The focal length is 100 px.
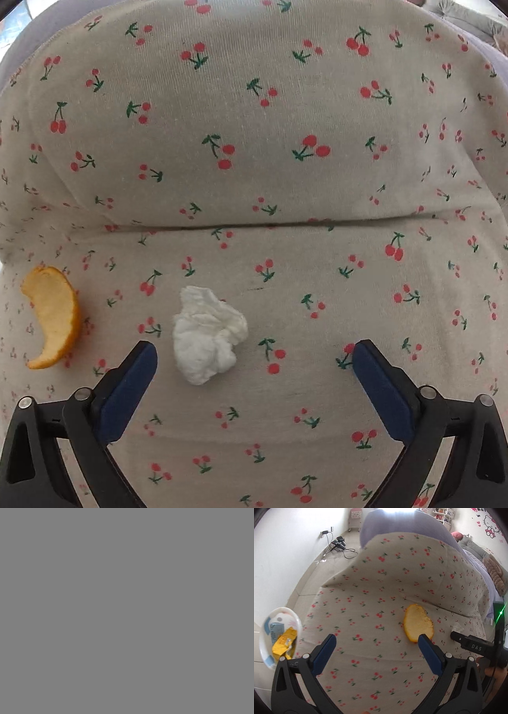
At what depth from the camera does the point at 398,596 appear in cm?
23.0

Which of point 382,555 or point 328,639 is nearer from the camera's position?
point 328,639

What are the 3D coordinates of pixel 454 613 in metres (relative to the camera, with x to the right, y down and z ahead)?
(0.221, 0.015, 0.214)

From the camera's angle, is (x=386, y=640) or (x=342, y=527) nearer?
(x=386, y=640)

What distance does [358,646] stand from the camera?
0.158 meters

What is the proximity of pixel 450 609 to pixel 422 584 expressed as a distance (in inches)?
4.80

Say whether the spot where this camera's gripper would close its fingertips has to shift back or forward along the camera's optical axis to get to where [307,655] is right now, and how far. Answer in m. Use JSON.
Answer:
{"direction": "back", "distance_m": 0.070}

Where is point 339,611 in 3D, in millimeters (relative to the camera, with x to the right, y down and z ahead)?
(-77, 8, 191)

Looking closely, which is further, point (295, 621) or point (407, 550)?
point (295, 621)

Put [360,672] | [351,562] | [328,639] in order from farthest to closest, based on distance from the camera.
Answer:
1. [351,562]
2. [360,672]
3. [328,639]

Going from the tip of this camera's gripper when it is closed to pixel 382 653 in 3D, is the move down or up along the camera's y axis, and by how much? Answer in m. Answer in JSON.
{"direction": "down", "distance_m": 0.044}

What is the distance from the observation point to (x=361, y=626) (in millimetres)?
179

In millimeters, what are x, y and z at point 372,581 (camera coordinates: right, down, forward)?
(-10, -58, 207)

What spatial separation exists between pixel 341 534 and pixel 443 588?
85.85 inches

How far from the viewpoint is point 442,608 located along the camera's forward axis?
0.715 ft

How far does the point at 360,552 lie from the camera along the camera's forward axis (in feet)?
0.548

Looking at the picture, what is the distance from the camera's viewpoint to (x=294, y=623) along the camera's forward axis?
0.185 meters

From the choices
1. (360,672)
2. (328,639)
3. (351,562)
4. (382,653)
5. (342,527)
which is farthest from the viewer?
(342,527)

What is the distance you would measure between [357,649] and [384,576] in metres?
0.144

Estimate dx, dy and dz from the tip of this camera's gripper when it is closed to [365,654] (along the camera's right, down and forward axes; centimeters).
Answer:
(-1.9, 4.4, 2.0)

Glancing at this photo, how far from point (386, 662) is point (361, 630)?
7.2 centimetres

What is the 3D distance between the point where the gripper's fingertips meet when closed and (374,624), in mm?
54

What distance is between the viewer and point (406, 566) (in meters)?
0.159

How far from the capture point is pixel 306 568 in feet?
2.127

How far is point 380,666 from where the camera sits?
140mm

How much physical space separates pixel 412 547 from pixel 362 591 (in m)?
0.148

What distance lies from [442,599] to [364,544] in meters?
0.228
